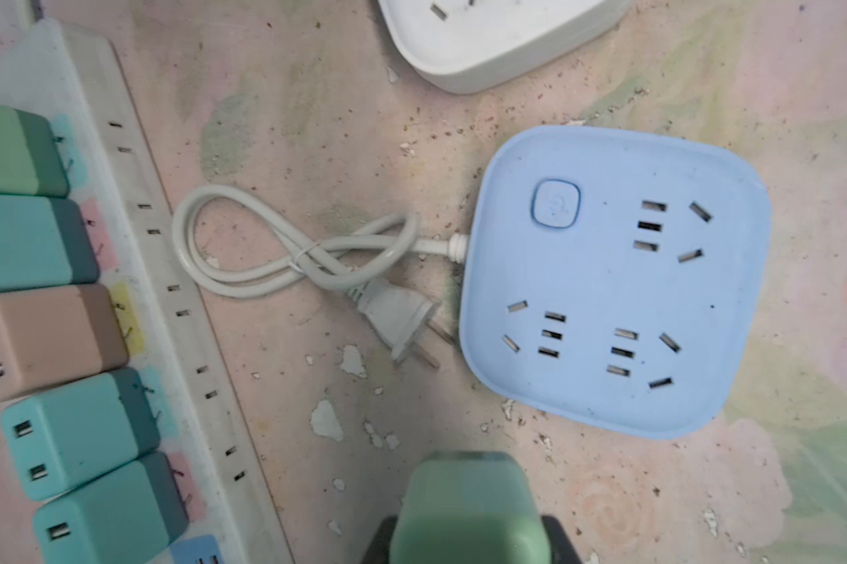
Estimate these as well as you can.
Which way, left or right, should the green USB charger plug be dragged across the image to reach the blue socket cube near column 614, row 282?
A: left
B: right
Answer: B
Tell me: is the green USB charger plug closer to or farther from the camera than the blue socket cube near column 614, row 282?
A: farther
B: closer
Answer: B
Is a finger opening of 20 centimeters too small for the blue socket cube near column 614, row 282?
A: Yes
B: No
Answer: B
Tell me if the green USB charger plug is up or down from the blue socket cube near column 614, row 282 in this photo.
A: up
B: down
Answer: B
